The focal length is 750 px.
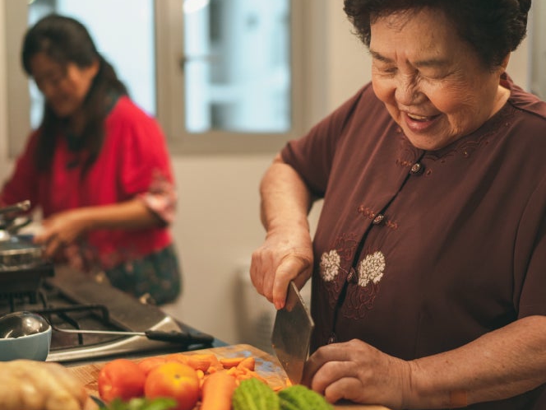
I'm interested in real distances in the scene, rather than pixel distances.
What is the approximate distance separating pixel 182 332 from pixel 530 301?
2.03 feet

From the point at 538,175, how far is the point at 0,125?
2354mm

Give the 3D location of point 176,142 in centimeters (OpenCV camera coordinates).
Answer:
(-43, -28, 339)

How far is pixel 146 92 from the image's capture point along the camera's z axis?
335 centimetres

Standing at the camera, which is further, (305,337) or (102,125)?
(102,125)

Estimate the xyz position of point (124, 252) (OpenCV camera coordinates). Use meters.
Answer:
(-0.48, 0.15, 2.48)

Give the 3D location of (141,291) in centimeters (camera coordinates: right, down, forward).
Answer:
(-43, 28, 248)

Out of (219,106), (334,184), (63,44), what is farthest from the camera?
(219,106)

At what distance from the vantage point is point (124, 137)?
95.2 inches

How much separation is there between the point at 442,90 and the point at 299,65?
8.75 ft

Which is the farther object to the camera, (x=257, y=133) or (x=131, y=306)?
(x=257, y=133)

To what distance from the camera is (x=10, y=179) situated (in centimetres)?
267

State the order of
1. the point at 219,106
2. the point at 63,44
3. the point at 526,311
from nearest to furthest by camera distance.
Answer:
the point at 526,311 < the point at 63,44 < the point at 219,106

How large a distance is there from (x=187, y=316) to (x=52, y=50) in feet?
4.80

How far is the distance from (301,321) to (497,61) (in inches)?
18.4

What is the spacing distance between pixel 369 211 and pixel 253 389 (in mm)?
422

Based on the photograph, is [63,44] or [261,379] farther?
[63,44]

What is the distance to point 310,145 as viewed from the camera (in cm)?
152

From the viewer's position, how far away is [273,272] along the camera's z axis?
3.96ft

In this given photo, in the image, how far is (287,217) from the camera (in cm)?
138

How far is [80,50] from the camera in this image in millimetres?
2410

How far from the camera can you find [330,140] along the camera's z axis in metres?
1.49

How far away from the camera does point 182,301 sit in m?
3.39
